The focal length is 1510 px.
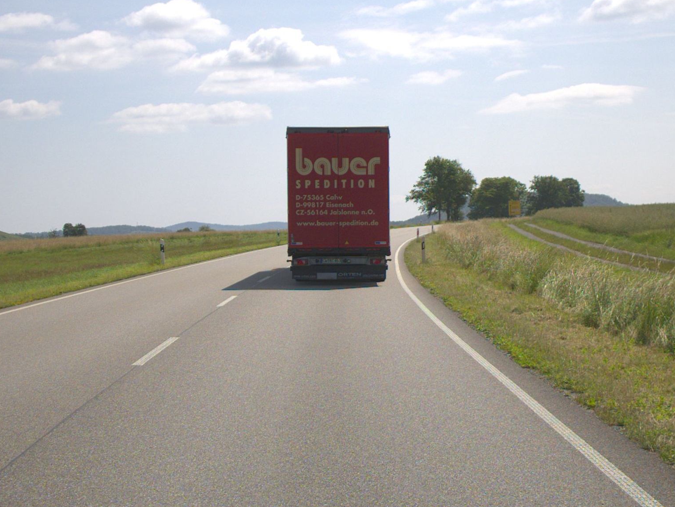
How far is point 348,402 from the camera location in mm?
13027

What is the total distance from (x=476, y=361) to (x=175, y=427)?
6.42 metres

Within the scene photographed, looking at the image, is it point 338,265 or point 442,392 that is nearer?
point 442,392

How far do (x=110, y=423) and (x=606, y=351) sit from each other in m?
8.17

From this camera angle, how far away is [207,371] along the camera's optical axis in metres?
15.6

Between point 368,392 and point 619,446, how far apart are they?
3656 mm

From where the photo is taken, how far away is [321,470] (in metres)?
9.49

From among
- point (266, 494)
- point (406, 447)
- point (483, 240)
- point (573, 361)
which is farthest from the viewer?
point (483, 240)

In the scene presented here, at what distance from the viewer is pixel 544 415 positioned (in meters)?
12.4

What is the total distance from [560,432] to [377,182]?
25.6 metres

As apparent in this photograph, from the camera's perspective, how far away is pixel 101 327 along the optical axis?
73.8 feet

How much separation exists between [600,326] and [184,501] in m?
15.5

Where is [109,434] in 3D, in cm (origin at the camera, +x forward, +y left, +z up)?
(1092, 165, -130)

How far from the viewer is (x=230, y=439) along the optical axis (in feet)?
35.5

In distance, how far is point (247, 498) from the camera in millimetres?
8406

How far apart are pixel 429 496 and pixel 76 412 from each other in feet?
14.5

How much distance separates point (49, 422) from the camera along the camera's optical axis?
11.5 metres

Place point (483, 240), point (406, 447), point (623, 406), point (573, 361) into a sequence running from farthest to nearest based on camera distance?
point (483, 240) > point (573, 361) > point (623, 406) > point (406, 447)

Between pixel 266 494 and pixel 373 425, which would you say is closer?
pixel 266 494

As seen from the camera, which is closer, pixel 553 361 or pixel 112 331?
pixel 553 361

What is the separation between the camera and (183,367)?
16.1 metres

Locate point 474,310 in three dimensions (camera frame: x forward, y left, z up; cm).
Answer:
(2690, -243, -101)

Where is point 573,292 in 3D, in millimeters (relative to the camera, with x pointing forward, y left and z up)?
(28934, -4500, -734)
